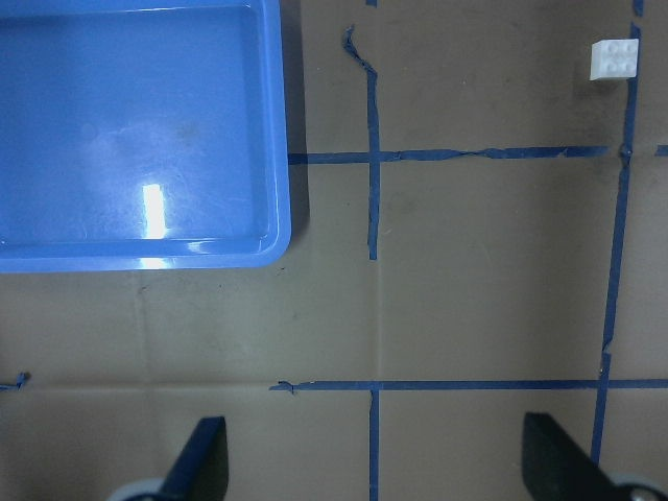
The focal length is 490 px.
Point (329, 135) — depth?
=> About 18.4 inches
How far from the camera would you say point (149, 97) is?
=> About 18.3 inches
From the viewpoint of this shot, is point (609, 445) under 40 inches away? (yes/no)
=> Yes
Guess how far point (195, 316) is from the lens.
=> About 20.1 inches
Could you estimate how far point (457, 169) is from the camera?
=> About 18.4 inches
